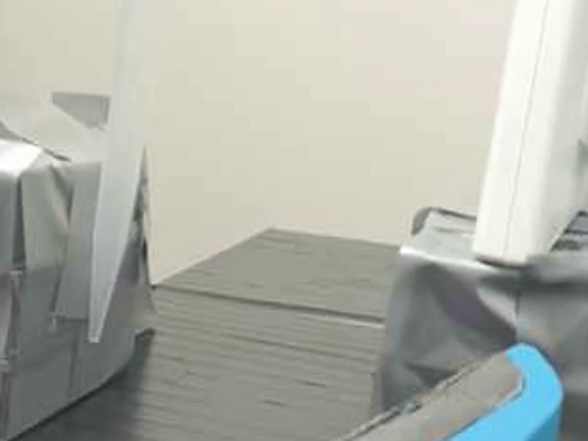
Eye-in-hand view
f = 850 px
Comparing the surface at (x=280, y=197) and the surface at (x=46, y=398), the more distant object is the surface at (x=280, y=197).
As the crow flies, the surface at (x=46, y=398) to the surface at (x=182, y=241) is 67.5 centimetres.
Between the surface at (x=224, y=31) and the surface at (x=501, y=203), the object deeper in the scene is the surface at (x=224, y=31).
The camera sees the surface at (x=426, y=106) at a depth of 93.0 centimetres.
